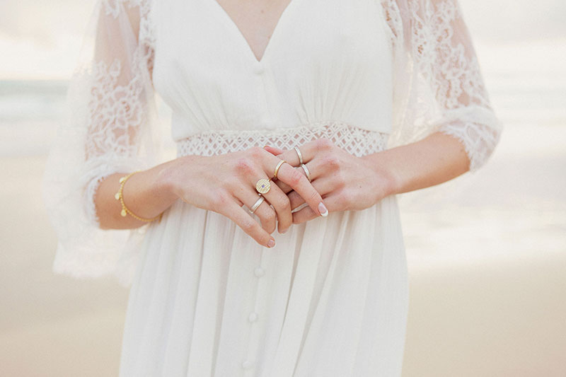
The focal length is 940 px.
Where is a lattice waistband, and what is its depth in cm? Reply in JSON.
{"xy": [283, 139], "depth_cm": 105.1}
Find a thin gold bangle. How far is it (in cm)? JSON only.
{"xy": [124, 206], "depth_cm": 111.2}
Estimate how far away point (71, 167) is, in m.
1.192
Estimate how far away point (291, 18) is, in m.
1.040
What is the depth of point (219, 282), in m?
1.049
